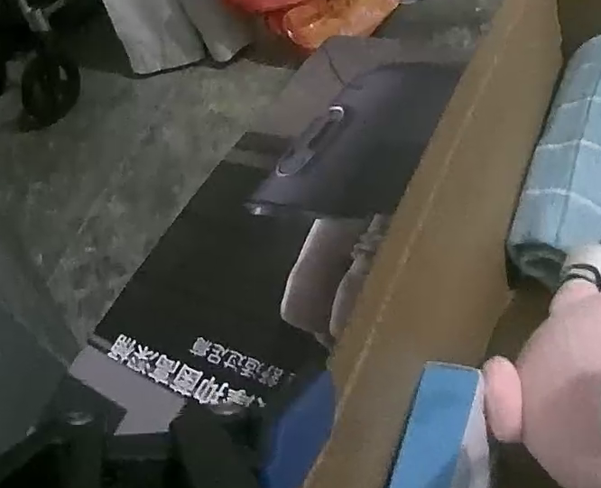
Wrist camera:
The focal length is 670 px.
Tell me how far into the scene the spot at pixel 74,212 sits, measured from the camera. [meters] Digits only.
1.339
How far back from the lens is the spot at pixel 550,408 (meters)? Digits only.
0.216
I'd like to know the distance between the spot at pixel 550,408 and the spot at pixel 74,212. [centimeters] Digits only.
125.6
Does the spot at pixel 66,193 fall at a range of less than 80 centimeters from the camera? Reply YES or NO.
NO
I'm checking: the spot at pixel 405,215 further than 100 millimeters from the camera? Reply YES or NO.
YES
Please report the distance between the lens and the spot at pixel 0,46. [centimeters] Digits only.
175.0
